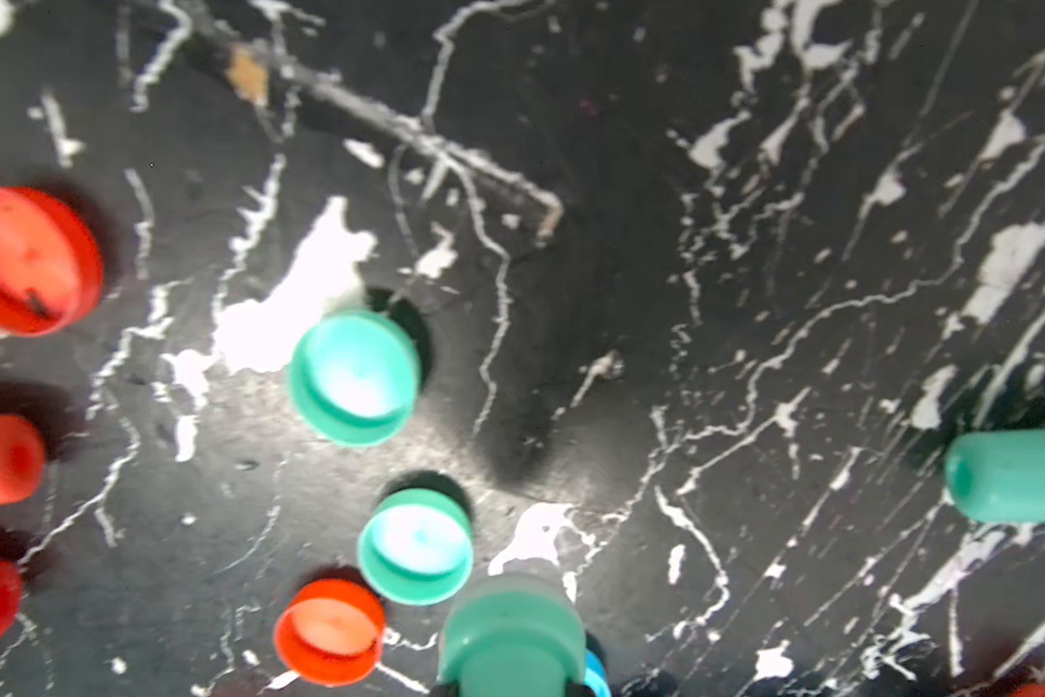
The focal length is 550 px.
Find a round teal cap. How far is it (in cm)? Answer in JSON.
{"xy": [354, 376], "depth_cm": 11.8}
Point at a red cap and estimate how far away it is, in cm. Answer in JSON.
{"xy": [14, 249], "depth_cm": 10.9}
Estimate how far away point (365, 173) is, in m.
0.10
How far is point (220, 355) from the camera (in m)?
0.12
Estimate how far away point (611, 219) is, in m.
0.11
